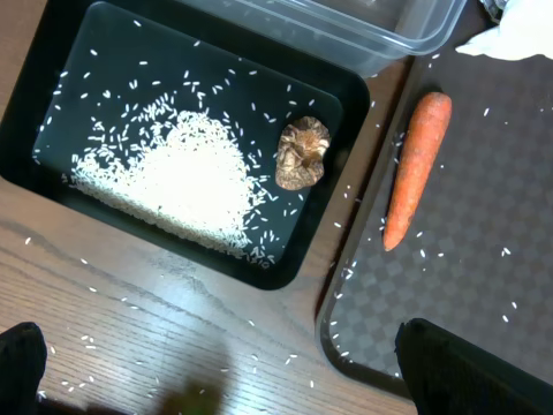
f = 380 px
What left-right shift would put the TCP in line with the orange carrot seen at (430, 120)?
right 17.0 centimeters
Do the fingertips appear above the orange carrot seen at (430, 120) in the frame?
no
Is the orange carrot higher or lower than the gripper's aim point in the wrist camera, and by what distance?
up 0.3 centimeters
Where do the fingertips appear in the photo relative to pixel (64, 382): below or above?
above
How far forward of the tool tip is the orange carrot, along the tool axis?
~23.2 centimeters
